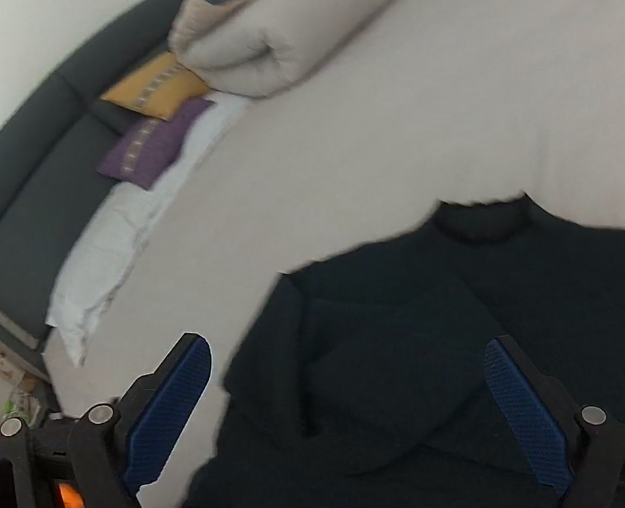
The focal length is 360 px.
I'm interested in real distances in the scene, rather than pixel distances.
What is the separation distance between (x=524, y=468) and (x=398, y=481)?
11.7 cm

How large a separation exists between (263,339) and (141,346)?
405mm

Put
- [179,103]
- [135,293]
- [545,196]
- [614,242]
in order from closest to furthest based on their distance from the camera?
1. [614,242]
2. [545,196]
3. [135,293]
4. [179,103]

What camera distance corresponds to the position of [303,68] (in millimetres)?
1098

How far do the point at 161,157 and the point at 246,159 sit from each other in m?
0.523

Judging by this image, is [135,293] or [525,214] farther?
[135,293]

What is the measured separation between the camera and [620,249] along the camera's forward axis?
26.1 cm

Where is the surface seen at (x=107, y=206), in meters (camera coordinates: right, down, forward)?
(-0.859, -0.186, 1.335)

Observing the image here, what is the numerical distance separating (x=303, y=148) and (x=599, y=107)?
631 mm

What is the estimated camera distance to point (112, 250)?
1.170 meters

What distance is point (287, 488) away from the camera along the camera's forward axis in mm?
343

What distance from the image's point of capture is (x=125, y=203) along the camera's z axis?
4.239ft

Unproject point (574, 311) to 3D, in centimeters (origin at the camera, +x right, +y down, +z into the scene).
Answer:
(23.5, 5.5, 26.5)

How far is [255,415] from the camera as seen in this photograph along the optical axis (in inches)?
16.92

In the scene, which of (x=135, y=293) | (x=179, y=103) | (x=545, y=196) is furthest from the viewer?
(x=179, y=103)

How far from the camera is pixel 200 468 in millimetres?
432

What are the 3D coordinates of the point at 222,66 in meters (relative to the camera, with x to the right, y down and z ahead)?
(-0.370, -0.722, 1.265)

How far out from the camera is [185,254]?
861mm

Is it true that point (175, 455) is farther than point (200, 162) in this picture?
No

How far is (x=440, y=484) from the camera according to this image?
26.2cm

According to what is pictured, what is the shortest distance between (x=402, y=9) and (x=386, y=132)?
90.2 centimetres

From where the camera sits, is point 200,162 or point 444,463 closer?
point 444,463

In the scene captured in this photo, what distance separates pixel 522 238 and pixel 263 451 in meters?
0.392
